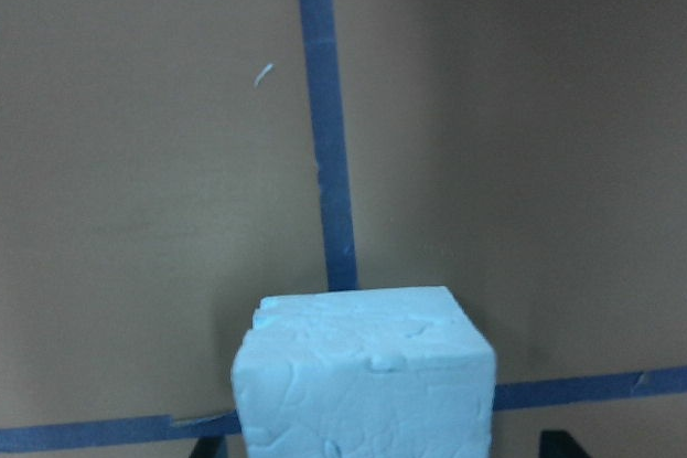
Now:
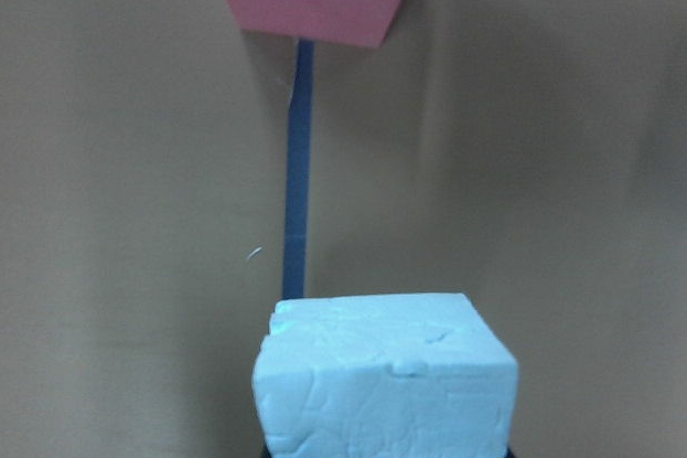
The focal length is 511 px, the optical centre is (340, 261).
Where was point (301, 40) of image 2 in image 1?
out of view
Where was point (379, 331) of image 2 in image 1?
moved
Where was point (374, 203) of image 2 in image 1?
out of view
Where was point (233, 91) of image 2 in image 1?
out of view
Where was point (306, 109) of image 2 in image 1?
out of view
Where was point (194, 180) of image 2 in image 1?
out of view
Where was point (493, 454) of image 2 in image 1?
moved
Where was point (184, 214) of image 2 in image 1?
[163, 24]
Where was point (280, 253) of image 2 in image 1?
[308, 66]
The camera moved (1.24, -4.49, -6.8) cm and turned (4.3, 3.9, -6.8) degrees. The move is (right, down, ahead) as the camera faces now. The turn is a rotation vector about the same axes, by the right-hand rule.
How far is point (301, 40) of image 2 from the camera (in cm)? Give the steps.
Match in image 1: out of view, so can't triangulate
Depth by eye ≈ 21.2 cm
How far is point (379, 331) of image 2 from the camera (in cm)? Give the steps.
Match in image 1: it moved, so can't triangulate
Depth by eye ≈ 12.9 cm
